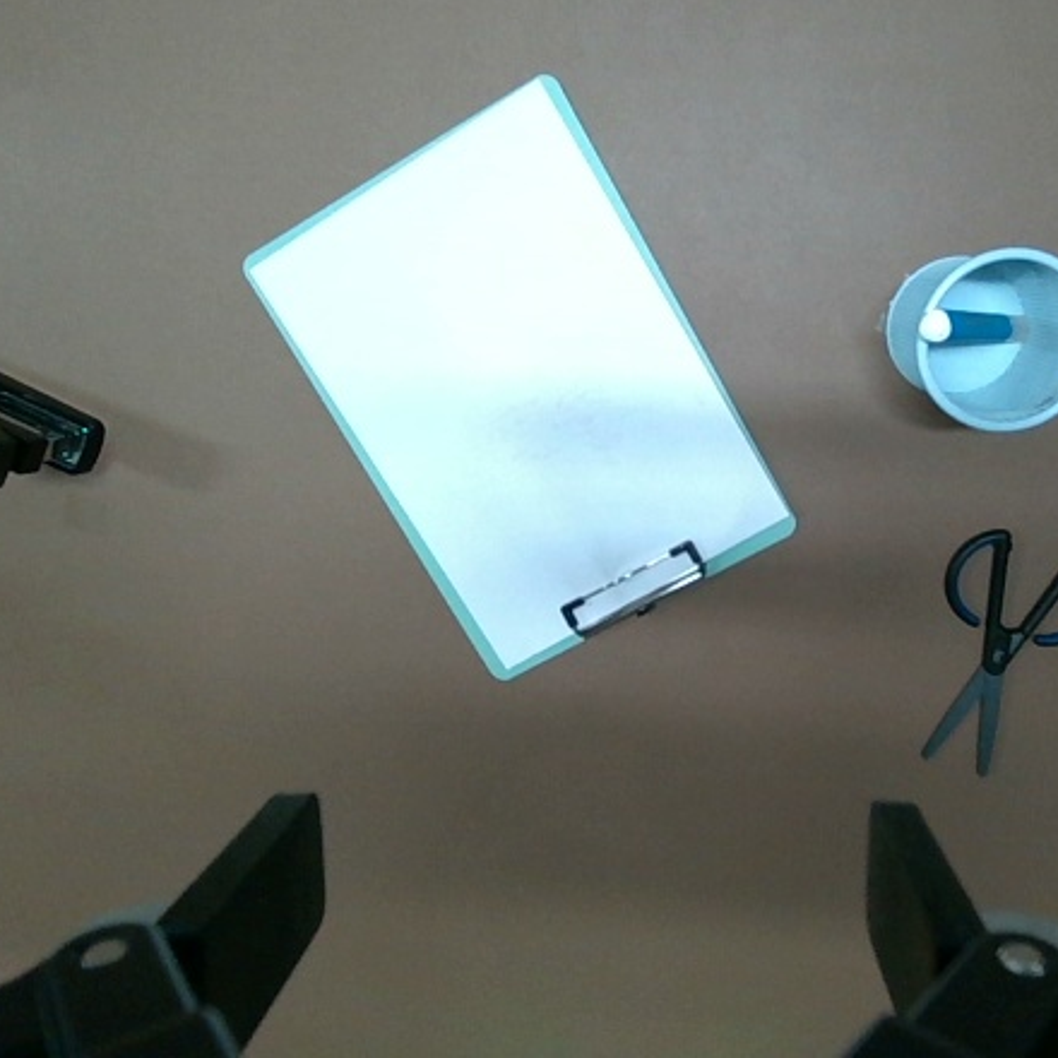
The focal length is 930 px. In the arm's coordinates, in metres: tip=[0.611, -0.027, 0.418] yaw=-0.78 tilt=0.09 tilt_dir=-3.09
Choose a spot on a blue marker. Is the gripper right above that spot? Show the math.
Blue marker: at (984, 330)
Going straight down, the gripper lands at: (679, 460)
Error right in the image ≈ 0.162 m
Error up in the image ≈ 0.078 m
Image right, in the arm's axes = (cos(yaw), sin(yaw)) = (cos(-0.78), sin(-0.78)) = (0.711, -0.703)
Image up, in the arm's axes = (-sin(yaw), cos(yaw)) = (0.703, 0.711)
Move = error right × image right + error up × image up = 0.162 × (0.711, -0.703) + 0.078 × (0.703, 0.711) = (0.170, -0.058) m
New position = tip + move = (0.611, -0.027) + (0.170, -0.058) = (0.781, -0.085) m
Distance to move = √(0.170² + (-0.058)²) = 0.180 m
Lined up (within 0.02 m)? 0.180 ≥ 0.02, so no
